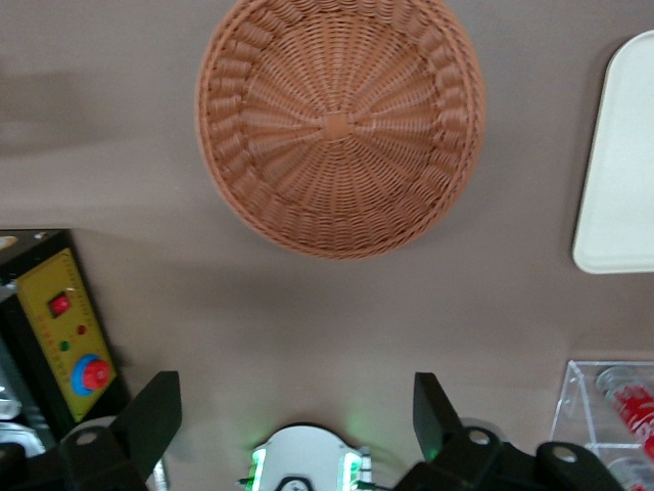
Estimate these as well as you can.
<question>Quick check: how far is point <308, 63> from the whole basket located at <337, 123>?</question>
<answer>approximately 7 centimeters</answer>
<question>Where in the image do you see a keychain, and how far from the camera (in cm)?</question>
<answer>I can't spot any keychain.</answer>
<question>Depth order question: does the red button located at <96, 374> come after point <473, 179> going away from the camera?</question>
<answer>yep</answer>
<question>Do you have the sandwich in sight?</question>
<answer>nope</answer>
